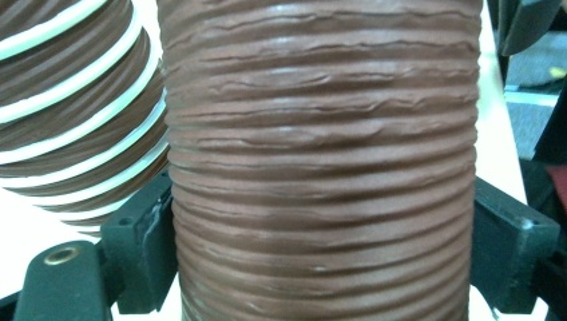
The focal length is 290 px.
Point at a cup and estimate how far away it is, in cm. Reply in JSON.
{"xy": [321, 166], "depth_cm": 5.0}
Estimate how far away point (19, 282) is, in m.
0.189
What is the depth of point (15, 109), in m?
0.084
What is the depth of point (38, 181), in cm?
10.5
